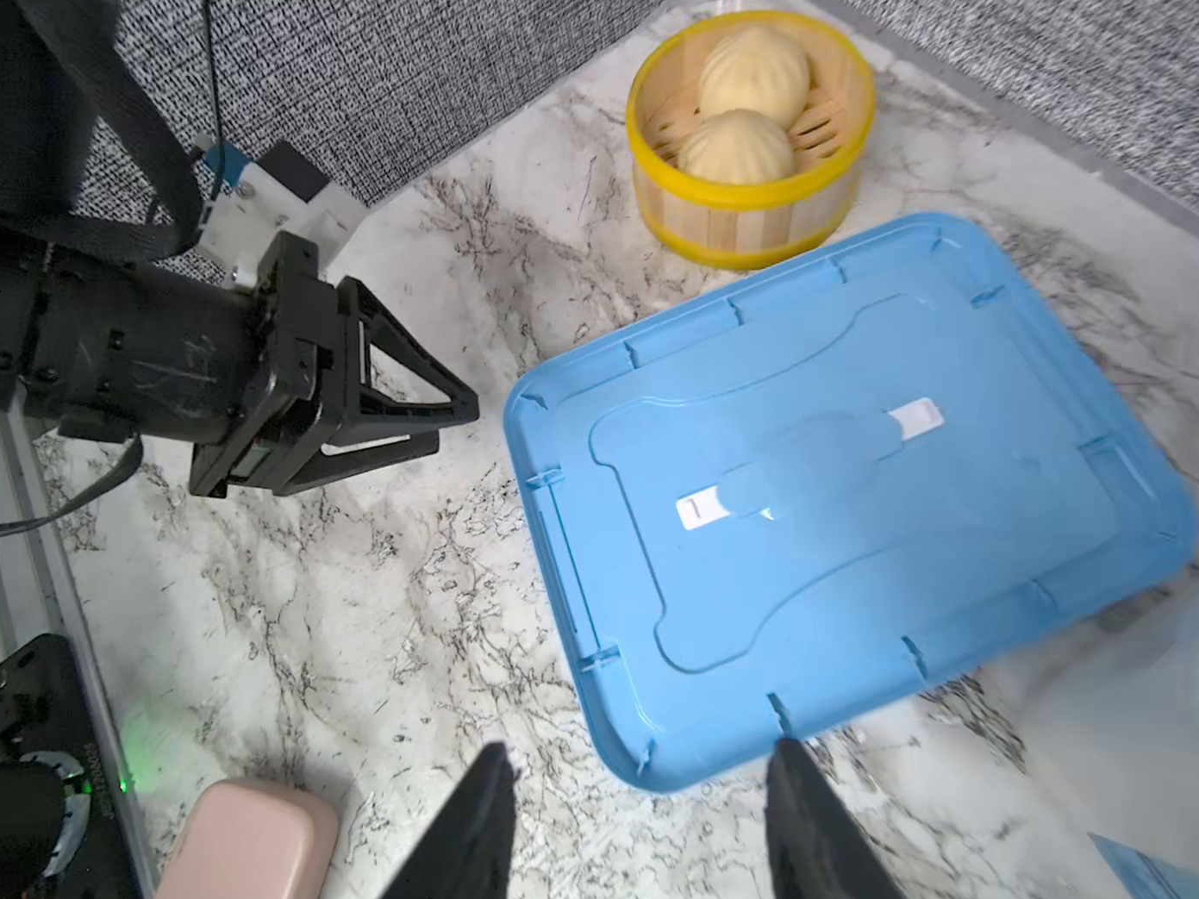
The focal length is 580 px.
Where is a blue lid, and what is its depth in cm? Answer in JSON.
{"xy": [856, 506], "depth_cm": 32.9}
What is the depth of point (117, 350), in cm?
18.6
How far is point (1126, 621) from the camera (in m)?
0.30
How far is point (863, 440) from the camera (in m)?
0.34
